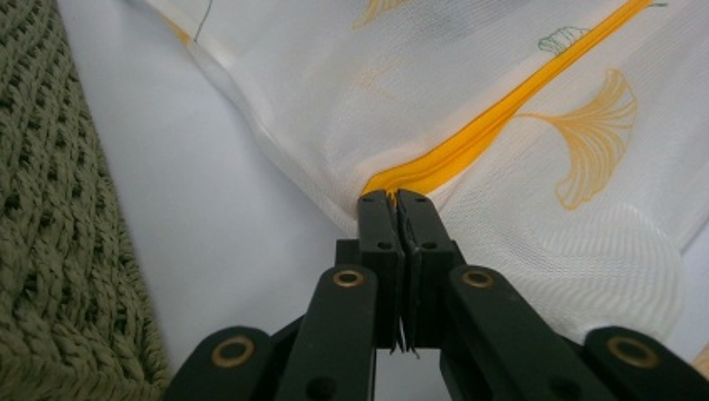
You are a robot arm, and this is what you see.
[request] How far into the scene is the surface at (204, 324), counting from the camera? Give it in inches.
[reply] The surface at (204, 324) sits about 5.1 inches away.
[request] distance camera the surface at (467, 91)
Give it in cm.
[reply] The camera is 17.1 centimeters from the surface at (467, 91).
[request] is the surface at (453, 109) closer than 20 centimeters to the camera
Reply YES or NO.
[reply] YES
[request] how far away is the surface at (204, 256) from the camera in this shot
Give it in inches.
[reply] Looks like 5.8 inches.
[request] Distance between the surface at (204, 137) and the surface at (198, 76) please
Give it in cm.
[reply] Approximately 5.5 centimeters.
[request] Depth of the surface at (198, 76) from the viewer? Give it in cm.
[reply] About 21.7 centimeters from the camera.
